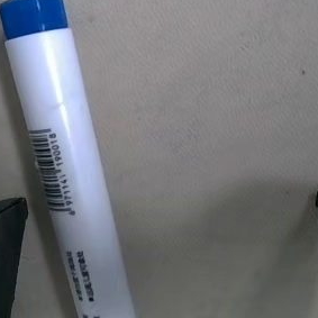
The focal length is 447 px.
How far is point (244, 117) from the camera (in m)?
0.101
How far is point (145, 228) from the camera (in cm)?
10.7
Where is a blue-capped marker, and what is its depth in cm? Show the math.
Location: (73, 224)
Edges: (52, 219), (110, 205)
Apparent size = sqrt((110 - 52)^2 + (219 - 205)^2) = 60 px
Real size: about 1.4 cm
Depth = focal length * real size / apparent size = 447 * 1.4 / 60 = 10.4 cm
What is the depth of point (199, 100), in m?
0.099
